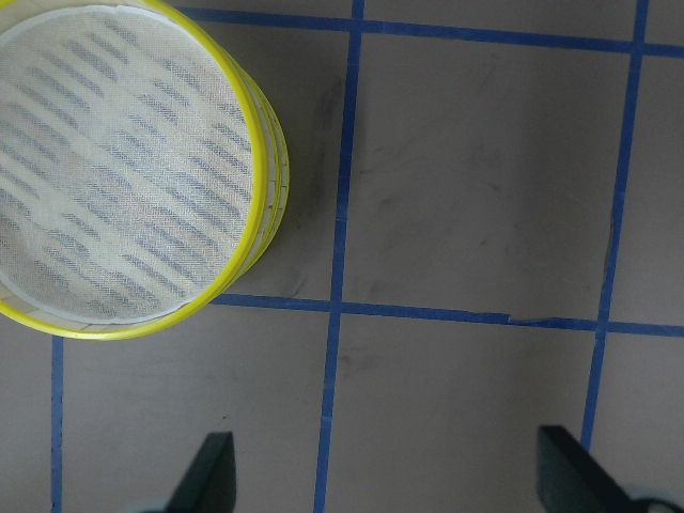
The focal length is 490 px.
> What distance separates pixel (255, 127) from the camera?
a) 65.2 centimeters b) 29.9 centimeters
b
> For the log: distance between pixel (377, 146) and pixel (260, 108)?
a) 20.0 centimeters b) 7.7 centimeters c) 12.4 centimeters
c
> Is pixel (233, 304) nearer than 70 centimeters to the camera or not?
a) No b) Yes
b
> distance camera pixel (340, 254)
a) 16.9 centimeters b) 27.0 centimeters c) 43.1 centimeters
c
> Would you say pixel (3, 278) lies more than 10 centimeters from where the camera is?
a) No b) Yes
b
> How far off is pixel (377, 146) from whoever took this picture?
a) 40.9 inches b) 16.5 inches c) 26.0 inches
b
